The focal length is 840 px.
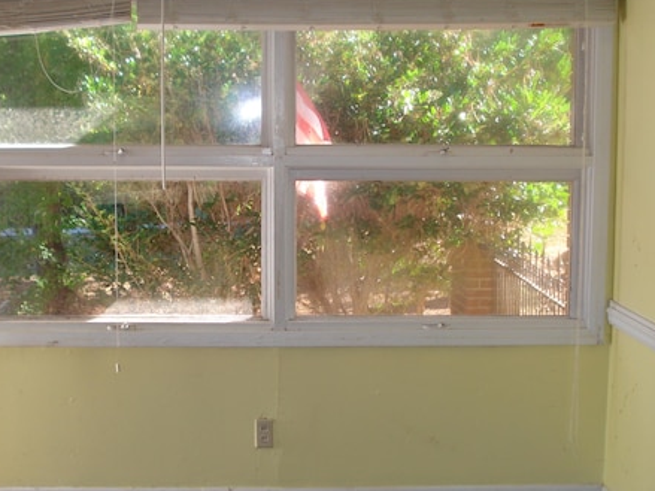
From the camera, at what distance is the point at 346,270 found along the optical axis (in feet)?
10.8

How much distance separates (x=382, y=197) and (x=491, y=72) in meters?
0.62

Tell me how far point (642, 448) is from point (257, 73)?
1928 millimetres

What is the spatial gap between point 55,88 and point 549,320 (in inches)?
82.3

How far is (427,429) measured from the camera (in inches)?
130

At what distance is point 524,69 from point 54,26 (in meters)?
1.74

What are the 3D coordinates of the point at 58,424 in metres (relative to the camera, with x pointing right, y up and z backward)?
(-1.04, -0.69, -3.21)

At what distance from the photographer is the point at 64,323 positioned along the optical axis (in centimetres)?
319

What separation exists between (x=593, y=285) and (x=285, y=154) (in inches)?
50.2

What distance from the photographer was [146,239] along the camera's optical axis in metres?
3.20

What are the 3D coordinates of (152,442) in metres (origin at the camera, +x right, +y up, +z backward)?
(-0.68, -0.76, -3.24)

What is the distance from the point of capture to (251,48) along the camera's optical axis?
3.14 meters

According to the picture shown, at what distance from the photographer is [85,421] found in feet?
10.5

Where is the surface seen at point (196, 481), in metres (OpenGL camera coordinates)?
(-0.51, -0.92, -3.27)

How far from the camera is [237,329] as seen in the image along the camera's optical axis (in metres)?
3.22

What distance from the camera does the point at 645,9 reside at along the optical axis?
2.97 metres

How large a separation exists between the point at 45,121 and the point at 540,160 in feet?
6.18

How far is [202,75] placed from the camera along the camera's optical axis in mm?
3128
